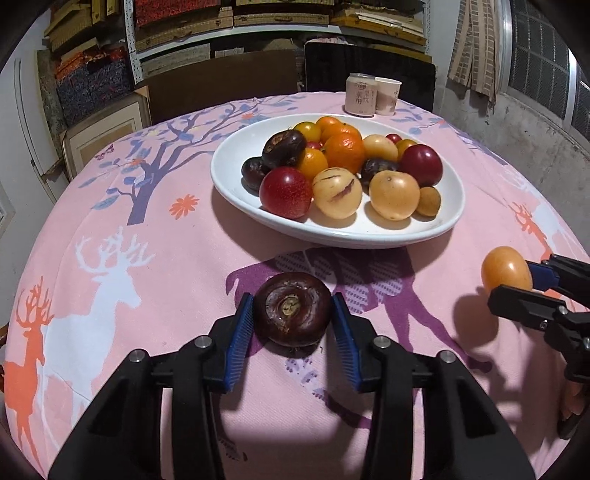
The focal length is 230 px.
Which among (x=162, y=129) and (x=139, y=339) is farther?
(x=162, y=129)

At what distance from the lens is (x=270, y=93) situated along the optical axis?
1057mm

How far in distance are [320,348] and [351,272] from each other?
0.057 meters

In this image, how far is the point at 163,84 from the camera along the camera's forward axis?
83.5cm

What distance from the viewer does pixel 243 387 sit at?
0.339 ft

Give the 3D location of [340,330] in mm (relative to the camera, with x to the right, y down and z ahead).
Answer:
(22, 39, 95)

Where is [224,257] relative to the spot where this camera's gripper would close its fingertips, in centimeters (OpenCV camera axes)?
(-5.0, -2.4, 3.2)

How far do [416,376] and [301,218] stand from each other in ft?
0.449

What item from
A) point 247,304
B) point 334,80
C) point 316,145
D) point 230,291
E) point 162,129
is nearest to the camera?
point 247,304

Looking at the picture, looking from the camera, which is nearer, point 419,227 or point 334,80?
point 419,227

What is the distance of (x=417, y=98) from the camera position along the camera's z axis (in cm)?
117.9

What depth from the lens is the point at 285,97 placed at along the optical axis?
0.475 meters

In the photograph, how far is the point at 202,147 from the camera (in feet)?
0.985

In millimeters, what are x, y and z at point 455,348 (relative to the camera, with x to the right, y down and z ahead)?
(108, 69, 108)

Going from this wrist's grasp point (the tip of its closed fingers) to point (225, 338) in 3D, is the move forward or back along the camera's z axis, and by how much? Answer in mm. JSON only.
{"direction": "back", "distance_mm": 49}

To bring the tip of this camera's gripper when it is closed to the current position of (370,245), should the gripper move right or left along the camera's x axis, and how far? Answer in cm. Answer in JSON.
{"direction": "right", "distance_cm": 4.7}

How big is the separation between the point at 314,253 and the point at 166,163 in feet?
0.829

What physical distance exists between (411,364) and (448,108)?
1.873 metres

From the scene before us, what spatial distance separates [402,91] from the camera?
1120 millimetres

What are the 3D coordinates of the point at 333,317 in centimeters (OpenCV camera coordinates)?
(2.1, 3.8, 11.0)

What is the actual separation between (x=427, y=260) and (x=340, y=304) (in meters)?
0.098

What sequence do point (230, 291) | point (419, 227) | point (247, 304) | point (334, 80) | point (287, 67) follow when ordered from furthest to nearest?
point (334, 80)
point (287, 67)
point (419, 227)
point (230, 291)
point (247, 304)

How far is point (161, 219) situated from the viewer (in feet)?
0.643

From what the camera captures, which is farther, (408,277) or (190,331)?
(408,277)

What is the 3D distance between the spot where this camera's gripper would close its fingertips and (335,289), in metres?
0.033

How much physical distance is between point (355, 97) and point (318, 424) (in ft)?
1.600

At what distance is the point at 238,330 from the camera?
0.088 m
